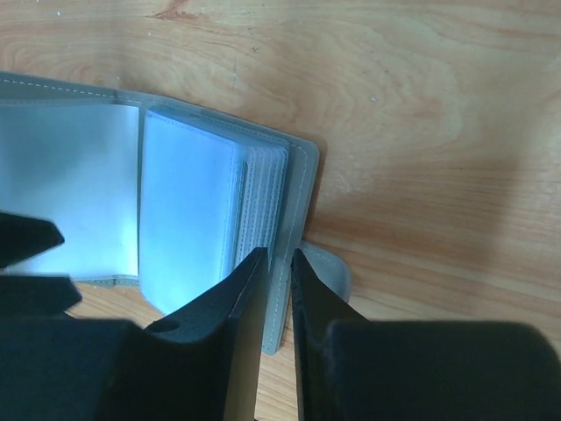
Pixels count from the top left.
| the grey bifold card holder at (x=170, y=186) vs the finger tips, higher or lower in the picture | Higher. |
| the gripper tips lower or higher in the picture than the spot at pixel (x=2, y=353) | Higher. |
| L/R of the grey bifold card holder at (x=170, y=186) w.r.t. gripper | Left. |
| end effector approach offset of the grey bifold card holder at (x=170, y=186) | 3cm. |
